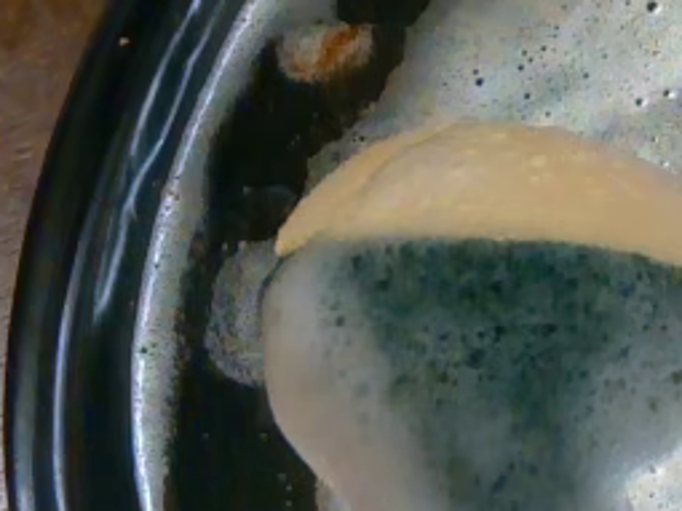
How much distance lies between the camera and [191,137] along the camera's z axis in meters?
0.142

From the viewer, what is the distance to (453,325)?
79mm

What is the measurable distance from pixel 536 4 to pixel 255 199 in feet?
0.184

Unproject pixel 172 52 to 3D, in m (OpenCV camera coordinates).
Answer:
(-0.025, -0.031, 0.136)

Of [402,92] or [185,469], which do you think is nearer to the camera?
[402,92]

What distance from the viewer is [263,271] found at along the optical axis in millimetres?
153

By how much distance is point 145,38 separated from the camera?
0.443 feet

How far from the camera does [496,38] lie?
5.44 inches

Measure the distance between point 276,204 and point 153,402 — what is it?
1.62 inches

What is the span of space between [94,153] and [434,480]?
0.286ft

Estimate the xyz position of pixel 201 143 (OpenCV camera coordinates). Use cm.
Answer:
(-2.1, -1.8, 14.3)

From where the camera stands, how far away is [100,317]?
0.153 meters

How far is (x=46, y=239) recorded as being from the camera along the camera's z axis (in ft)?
0.491

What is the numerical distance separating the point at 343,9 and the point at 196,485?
8.9 cm

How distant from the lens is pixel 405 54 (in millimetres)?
139

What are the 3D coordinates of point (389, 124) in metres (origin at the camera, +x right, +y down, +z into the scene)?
(0.008, -0.022, 0.143)

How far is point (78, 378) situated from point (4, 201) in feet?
0.102

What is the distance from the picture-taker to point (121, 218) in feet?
0.481

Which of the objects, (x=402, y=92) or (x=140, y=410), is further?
(x=140, y=410)
